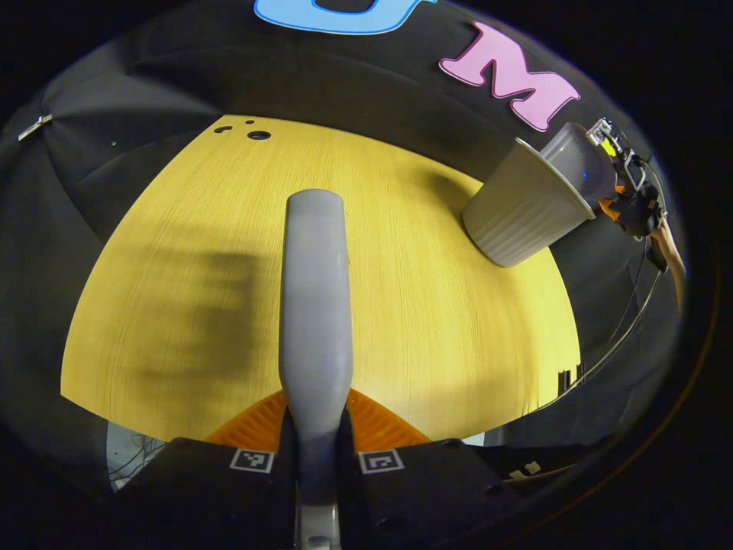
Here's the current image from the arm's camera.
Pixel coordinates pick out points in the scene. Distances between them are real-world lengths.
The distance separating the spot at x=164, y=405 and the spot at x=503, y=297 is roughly 55.1 cm.
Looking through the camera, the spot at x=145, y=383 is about 14.7 cm away.
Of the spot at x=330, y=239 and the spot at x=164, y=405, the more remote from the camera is the spot at x=164, y=405.
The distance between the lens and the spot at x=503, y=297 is 42.4 cm.
